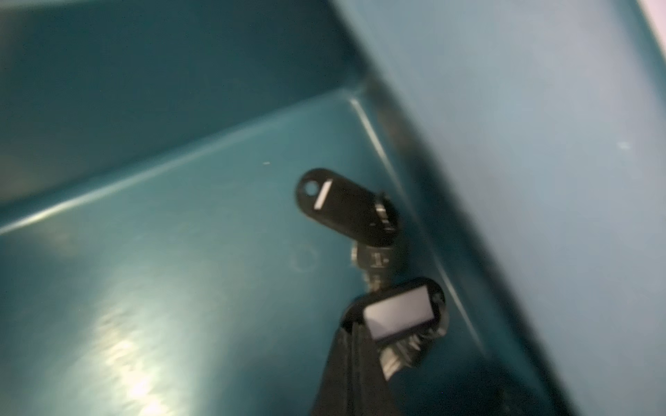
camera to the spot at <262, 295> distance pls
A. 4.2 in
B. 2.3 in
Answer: A
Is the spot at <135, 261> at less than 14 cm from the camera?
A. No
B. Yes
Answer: B
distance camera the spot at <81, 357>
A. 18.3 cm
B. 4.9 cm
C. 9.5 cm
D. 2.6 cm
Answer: C
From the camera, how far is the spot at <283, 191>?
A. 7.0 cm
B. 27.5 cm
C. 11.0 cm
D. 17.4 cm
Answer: C
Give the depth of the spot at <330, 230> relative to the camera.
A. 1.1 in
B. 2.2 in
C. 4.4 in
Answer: C
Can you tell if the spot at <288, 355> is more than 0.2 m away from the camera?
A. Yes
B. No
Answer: B
